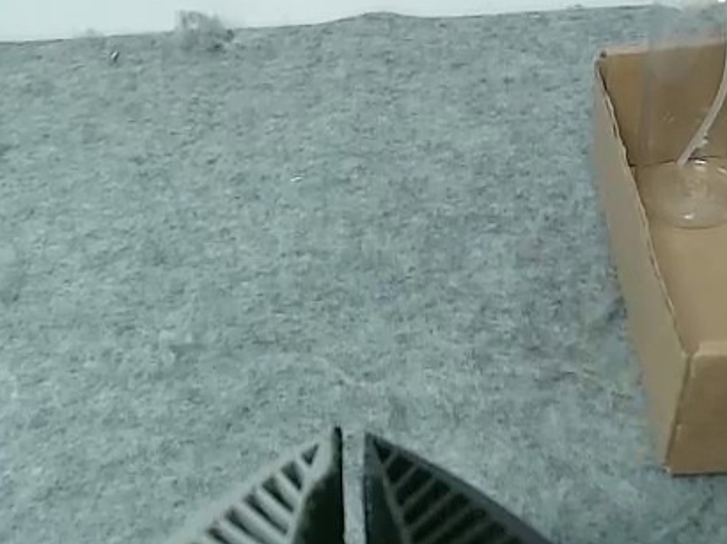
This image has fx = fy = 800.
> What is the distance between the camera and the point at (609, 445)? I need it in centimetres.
29.7 centimetres
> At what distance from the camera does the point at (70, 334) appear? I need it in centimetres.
38.1 centimetres
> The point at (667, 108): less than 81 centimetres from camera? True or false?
true
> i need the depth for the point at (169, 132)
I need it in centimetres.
49.0 centimetres
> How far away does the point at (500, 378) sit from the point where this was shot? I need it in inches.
12.9 inches
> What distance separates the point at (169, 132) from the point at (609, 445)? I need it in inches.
12.6 inches
